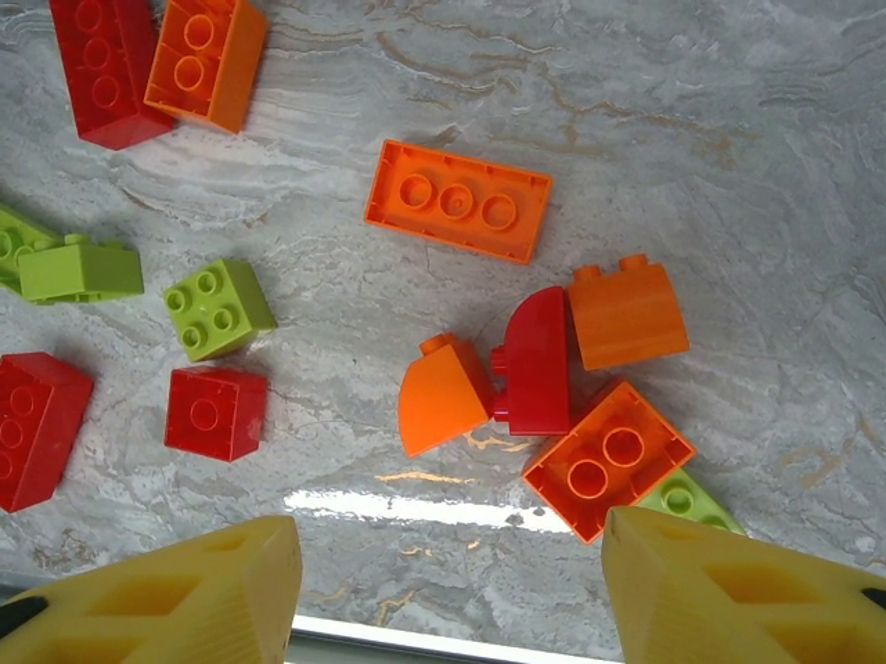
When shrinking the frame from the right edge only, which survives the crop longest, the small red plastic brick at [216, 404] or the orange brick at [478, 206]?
the small red plastic brick
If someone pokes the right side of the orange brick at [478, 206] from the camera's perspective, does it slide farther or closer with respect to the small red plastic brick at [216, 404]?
closer
